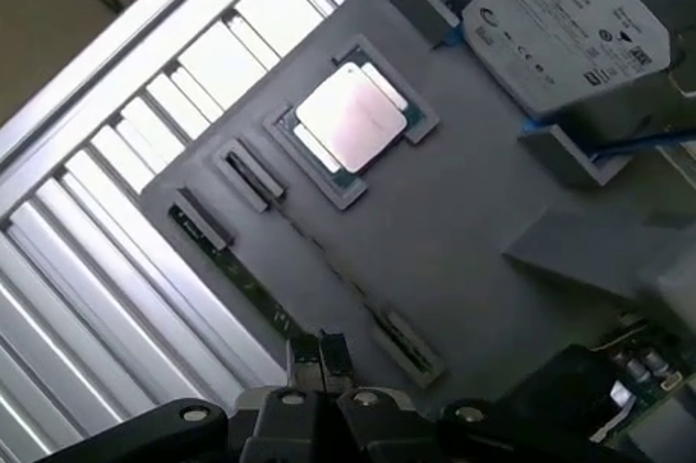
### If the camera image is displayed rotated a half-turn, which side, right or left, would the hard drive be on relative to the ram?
Left.

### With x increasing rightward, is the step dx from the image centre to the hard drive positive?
Yes.

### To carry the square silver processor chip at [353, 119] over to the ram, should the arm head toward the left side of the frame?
Yes.

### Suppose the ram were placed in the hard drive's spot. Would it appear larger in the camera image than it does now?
Yes.

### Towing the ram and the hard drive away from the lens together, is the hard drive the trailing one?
Yes.

